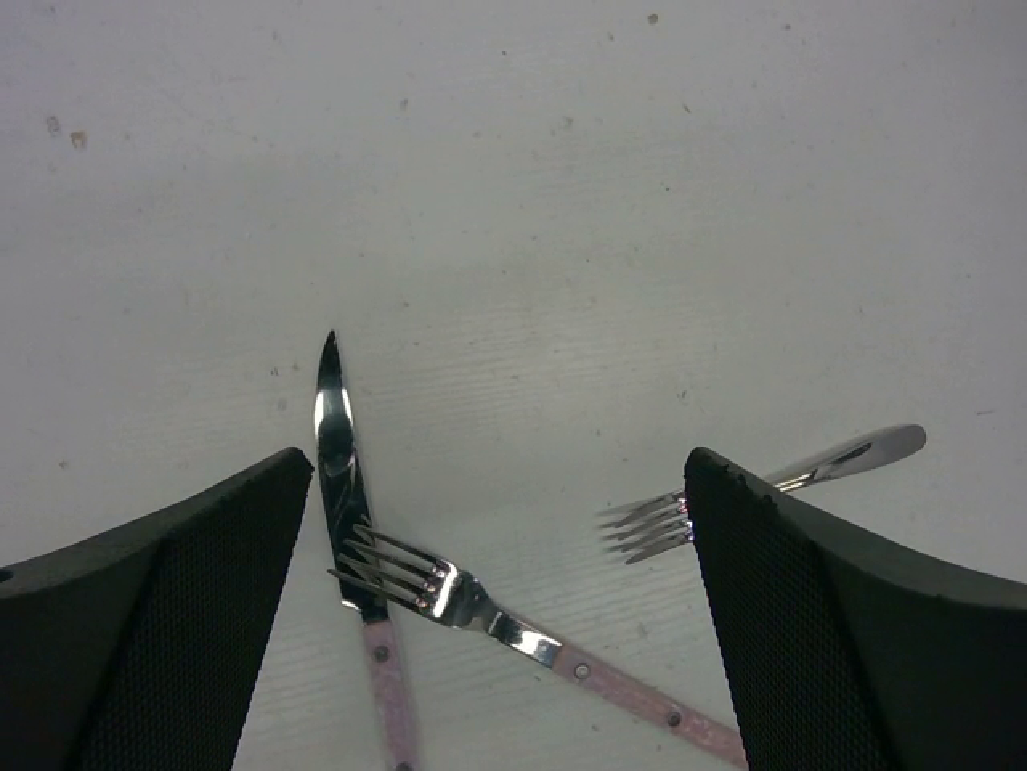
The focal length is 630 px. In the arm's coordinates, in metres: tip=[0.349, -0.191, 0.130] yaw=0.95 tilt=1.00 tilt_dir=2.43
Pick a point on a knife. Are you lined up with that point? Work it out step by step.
Knife: pixel (336, 468)
Where the gripper would land if it went straight down: (459, 491)
Offset right in the image ~ -0.051 m
Offset up in the image ~ 0.010 m
Image right, in the arm's axes = (cos(yaw), sin(yaw)) = (cos(0.95), sin(0.95)) = (0.582, 0.813)
Image up, in the arm's axes = (-sin(yaw), cos(yaw)) = (-0.813, 0.582)
Move = offset right * image right + offset up * image up = -0.051 * (0.582, 0.813) + 0.010 * (-0.813, 0.582) = (-0.038, -0.036) m
Target = tip + move = (0.349, -0.191) + (-0.038, -0.036) = (0.311, -0.227) m
Distance to move = sqrt((-0.038)**2 + (-0.036)**2) = 0.052 m
Lined up (within 0.02 m)? 0.052 >= 0.02, so no
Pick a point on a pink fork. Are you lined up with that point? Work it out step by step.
Pink fork: pixel (482, 614)
Where the gripper would land if it went straight down: (459, 491)
Offset right in the image ~ 0.010 m
Offset up in the image ~ -0.050 m
Image right, in the arm's axes = (cos(yaw), sin(yaw)) = (cos(0.95), sin(0.95)) = (0.582, 0.813)
Image up, in the arm's axes = (-sin(yaw), cos(yaw)) = (-0.813, 0.582)
Move = offset right * image right + offset up * image up = 0.010 * (0.582, 0.813) + (-0.050) * (-0.813, 0.582) = (0.046, -0.021) m
Target = tip + move = (0.349, -0.191) + (0.046, -0.021) = (0.395, -0.212) m
Distance to move = sqrt(0.046**2 + (-0.021)**2) = 0.051 m
Lined up (within 0.02 m)? 0.051 >= 0.02, so no
